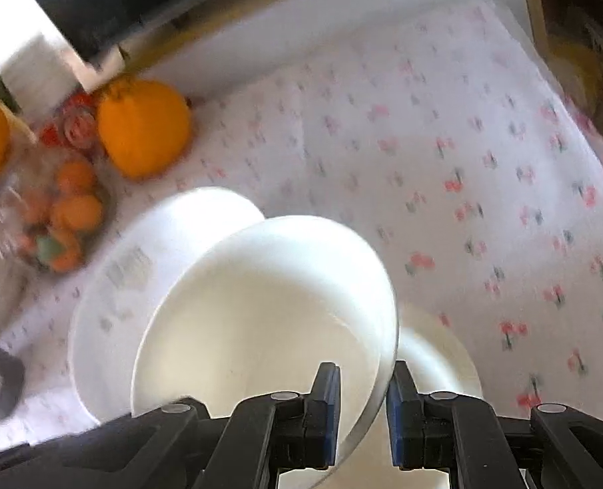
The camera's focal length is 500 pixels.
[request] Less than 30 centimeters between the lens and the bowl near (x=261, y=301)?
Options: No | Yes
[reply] Yes
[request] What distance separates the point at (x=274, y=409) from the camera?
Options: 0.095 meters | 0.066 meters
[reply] 0.095 meters
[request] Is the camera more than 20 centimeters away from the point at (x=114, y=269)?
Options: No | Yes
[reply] Yes
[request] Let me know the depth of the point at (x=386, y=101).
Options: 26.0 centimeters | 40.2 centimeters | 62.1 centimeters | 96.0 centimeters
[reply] 40.2 centimeters
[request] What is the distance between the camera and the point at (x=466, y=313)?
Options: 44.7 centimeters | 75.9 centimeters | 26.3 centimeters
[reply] 26.3 centimeters
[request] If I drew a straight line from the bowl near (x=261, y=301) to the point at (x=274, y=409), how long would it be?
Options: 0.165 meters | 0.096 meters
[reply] 0.096 meters
